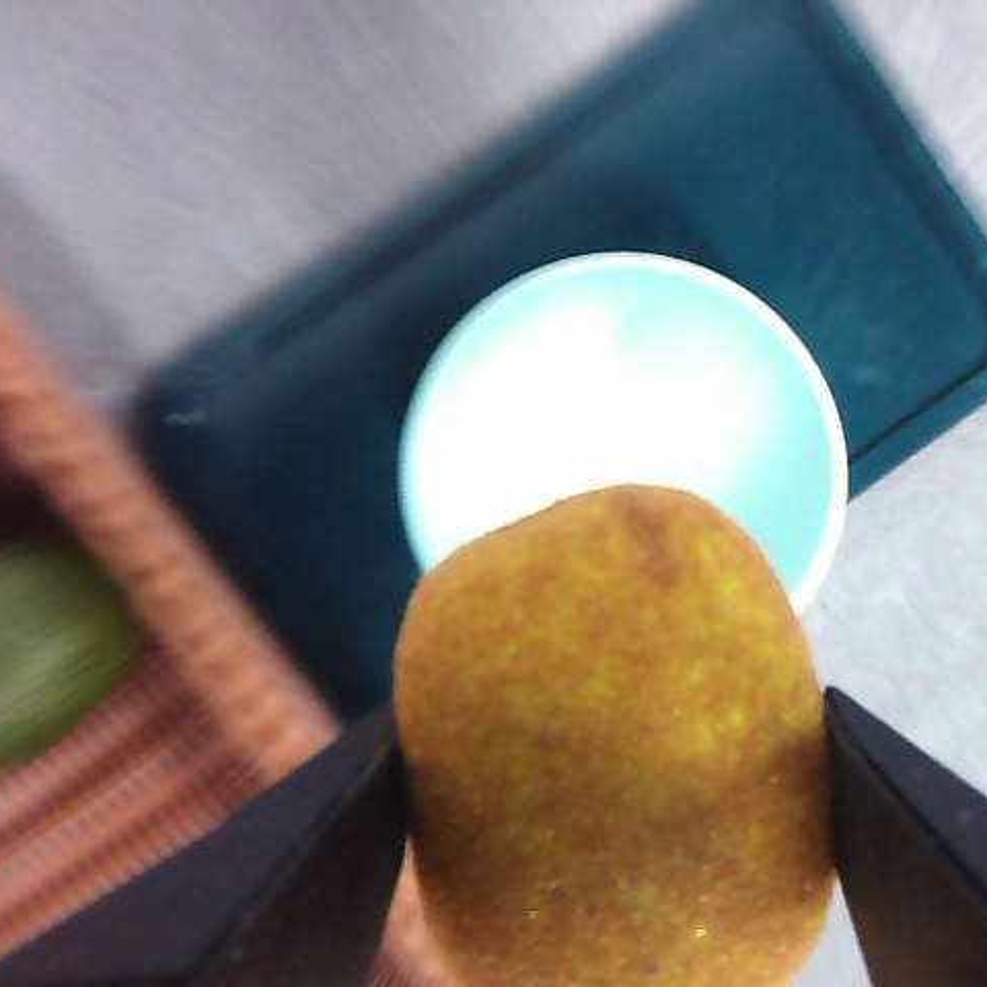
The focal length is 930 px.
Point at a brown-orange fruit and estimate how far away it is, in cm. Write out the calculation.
Pixel: (611, 708)
Edges: (404, 752), (823, 729)
Span in pixels = sqrt((823 - 404)^2 + (752 - 729)^2) = 420 px
True span ≈ 4.9 cm
Distance = focal length * true span / span in pixels = 930 * 4.9 / 420 = 10.8 cm
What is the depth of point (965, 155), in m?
0.315
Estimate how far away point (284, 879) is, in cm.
8.2
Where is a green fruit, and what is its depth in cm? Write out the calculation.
Pixel: (44, 638)
Edges: (42, 543), (42, 749)
Span in pixels = 749 - 543 = 206 px
True span ≈ 5.8 cm
Distance = focal length * true span / span in pixels = 930 * 5.8 / 206 = 26.2 cm
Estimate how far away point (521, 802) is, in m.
0.099
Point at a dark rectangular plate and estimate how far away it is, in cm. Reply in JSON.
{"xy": [743, 149], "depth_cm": 30.7}
